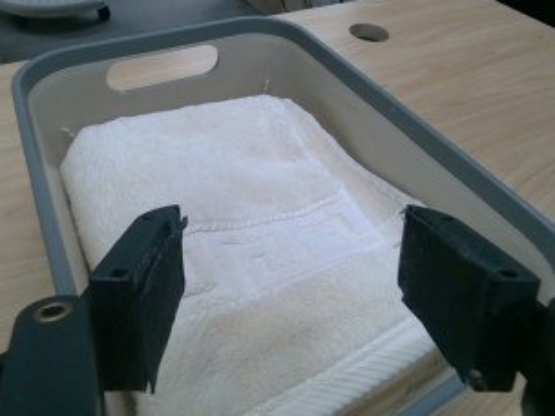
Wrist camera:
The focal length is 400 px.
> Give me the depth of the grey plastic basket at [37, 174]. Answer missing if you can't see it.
I'd say 169mm.
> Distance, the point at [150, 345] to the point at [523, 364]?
Roughly 68mm.
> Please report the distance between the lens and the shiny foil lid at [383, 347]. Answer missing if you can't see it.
missing
